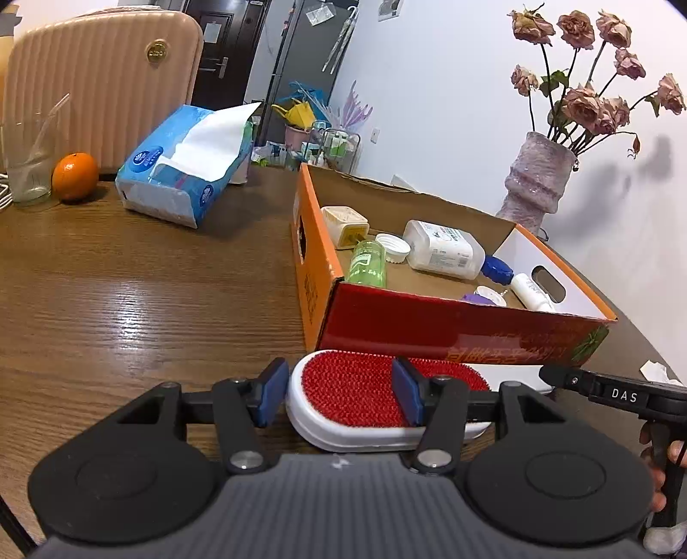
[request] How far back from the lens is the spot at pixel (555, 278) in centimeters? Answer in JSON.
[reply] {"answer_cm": 35.0}
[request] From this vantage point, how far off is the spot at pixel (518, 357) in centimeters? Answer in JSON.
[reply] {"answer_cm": 22.9}
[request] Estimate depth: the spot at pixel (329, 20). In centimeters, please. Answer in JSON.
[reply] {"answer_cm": 213.4}
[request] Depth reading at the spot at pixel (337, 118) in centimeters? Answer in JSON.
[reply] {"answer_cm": 235.8}
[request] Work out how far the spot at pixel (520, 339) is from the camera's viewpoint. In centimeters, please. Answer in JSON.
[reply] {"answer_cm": 21.3}
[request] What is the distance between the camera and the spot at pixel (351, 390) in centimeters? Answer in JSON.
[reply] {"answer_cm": 15.8}
